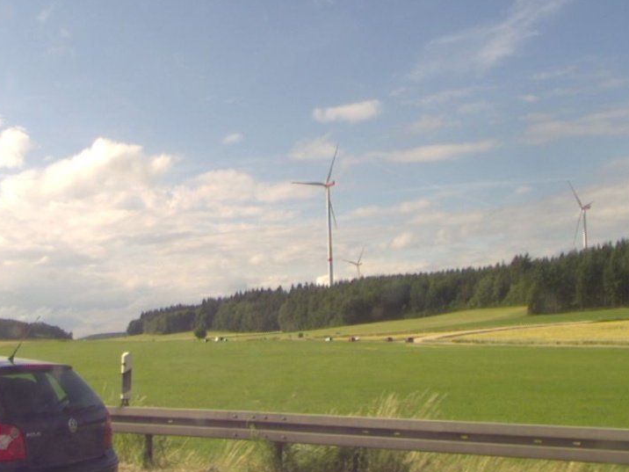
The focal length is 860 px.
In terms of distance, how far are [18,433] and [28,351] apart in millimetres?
955

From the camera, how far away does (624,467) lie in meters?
7.98

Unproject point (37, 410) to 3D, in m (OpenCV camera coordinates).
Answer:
(-2.08, 1.24, 6.17)

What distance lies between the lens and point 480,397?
48.5 meters

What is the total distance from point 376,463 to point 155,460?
8.39 feet

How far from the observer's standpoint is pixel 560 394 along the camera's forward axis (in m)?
50.9

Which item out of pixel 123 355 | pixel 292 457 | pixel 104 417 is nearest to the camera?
pixel 104 417

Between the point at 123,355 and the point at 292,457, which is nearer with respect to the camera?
the point at 292,457

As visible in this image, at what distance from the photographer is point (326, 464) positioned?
9416 mm

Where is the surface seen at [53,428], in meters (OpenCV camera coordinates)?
(-1.90, 1.34, 6.00)

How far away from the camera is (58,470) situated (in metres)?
5.98

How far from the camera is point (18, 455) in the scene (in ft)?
18.7

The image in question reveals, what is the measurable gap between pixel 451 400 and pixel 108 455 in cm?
4204

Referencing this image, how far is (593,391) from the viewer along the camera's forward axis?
5128 centimetres

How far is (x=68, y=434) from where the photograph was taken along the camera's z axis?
6158 millimetres

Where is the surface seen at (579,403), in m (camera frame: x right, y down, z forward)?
(12.75, 7.95, 44.25)

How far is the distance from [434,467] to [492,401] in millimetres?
37537

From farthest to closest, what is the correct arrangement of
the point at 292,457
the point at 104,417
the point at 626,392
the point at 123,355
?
the point at 626,392 > the point at 123,355 > the point at 292,457 > the point at 104,417

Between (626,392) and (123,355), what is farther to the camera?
(626,392)

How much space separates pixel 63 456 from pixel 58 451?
0.39 ft

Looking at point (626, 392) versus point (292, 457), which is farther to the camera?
point (626, 392)

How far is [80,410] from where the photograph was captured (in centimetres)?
634

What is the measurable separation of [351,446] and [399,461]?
107cm
